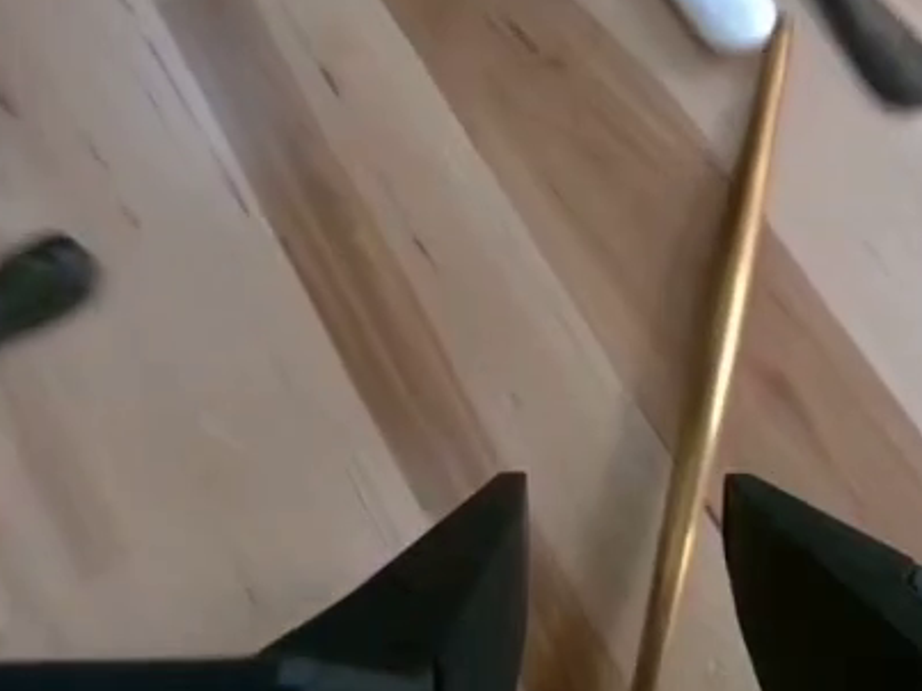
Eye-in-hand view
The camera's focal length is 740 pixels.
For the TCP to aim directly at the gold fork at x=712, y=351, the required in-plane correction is 0.7 inches to the right and 0.3 inches up.
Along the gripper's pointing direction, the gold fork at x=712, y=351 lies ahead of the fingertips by 1.6 inches.
